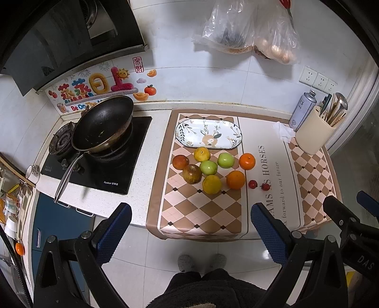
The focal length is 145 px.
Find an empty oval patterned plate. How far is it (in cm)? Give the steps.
Pixel: (208, 133)
Edge pixels: (174, 132), (241, 134)
Span in pixels = √((241 - 174)² + (134 - 132)²) = 67 px
Real span ≈ 28.3 cm
Distance from the camera = focal length · real span / span in pixels = 145 · 28.3 / 67 = 61.2 cm
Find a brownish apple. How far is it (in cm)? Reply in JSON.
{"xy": [192, 174], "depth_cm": 46.1}
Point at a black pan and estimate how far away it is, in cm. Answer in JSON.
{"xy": [103, 123], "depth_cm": 58.9}
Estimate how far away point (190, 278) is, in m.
0.544
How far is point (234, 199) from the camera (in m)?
0.464
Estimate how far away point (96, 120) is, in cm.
58.0
